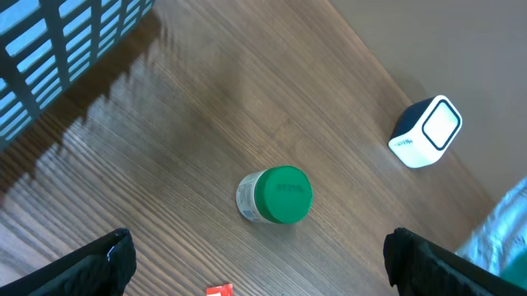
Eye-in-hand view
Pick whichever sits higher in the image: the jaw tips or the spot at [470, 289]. The jaw tips.
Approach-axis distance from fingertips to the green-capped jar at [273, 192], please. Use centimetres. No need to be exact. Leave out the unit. 17
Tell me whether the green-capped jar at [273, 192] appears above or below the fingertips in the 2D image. Above.
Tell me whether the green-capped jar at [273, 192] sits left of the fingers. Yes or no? No.
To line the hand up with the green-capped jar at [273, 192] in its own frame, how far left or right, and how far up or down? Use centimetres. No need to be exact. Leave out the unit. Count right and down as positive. 1, 10
